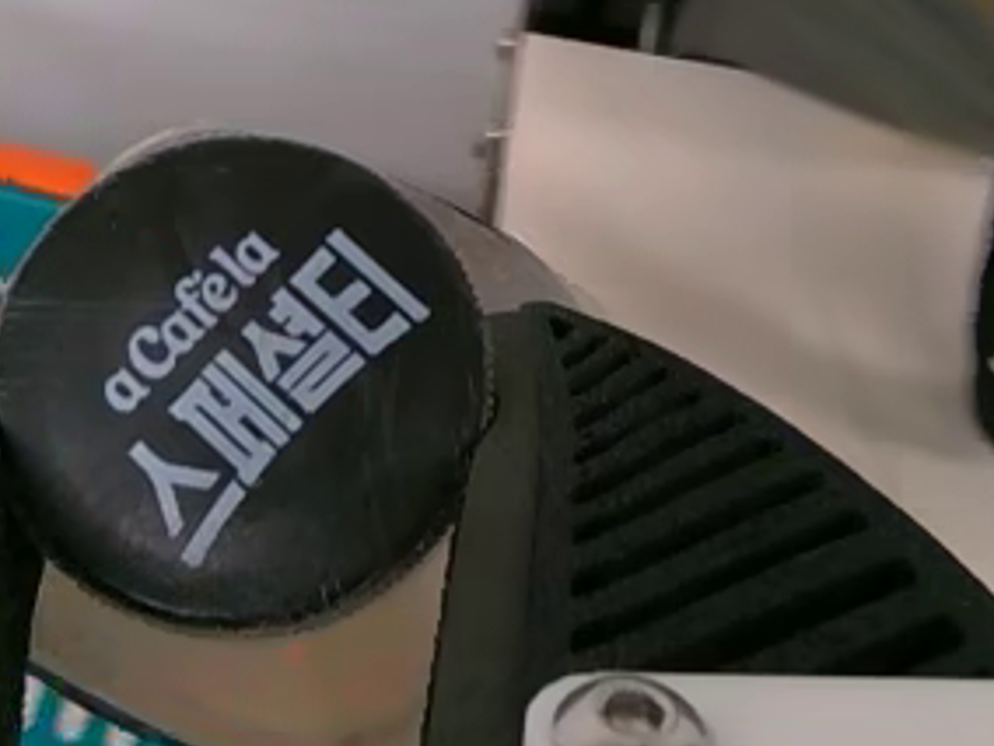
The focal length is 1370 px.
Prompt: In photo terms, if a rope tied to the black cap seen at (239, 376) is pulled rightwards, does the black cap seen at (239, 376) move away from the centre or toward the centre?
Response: toward the centre

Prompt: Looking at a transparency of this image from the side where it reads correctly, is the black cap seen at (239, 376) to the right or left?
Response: left

